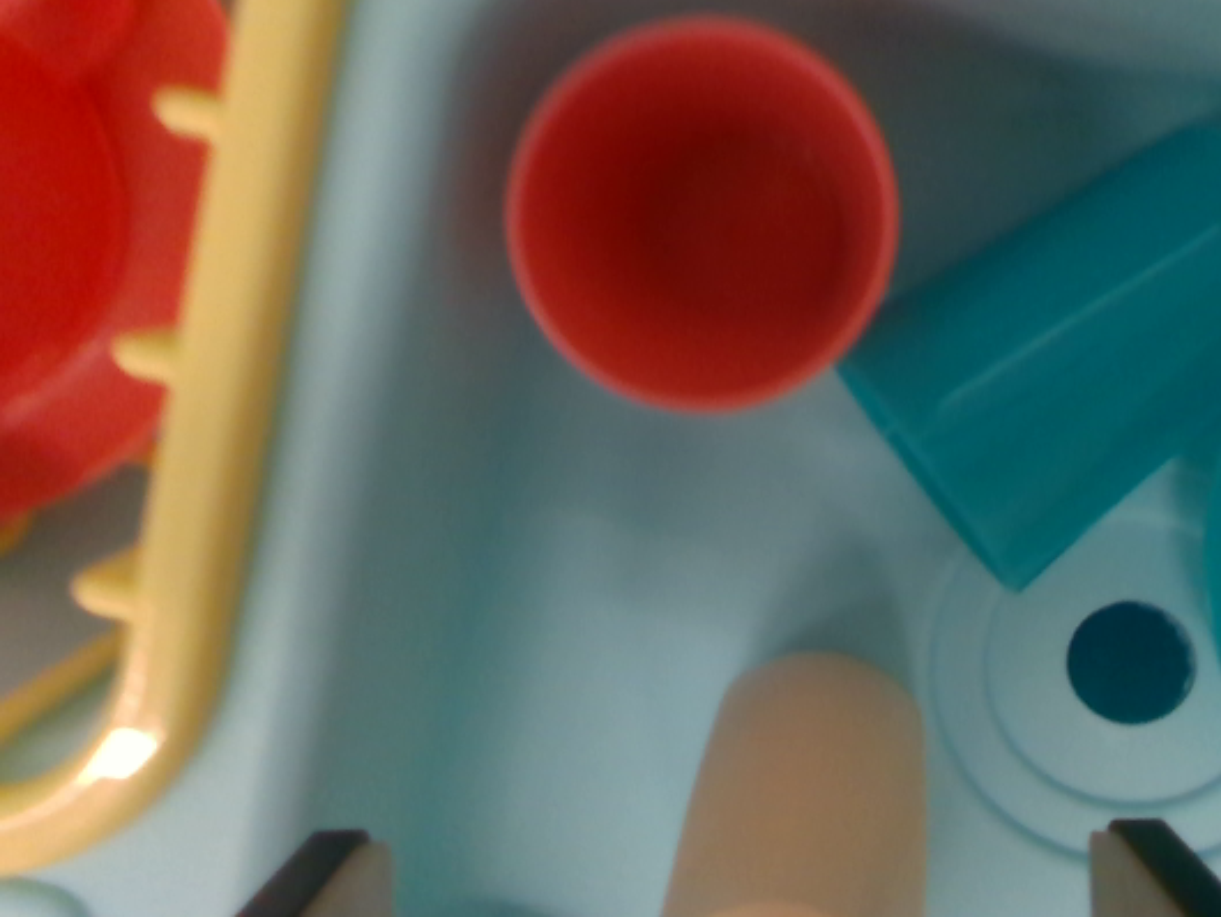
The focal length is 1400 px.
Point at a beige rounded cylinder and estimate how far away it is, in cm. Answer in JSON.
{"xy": [807, 814], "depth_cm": 15.4}
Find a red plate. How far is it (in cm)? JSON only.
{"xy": [100, 185], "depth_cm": 18.6}
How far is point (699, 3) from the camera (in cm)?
17.1
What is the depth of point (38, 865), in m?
0.145
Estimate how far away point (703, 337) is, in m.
0.186
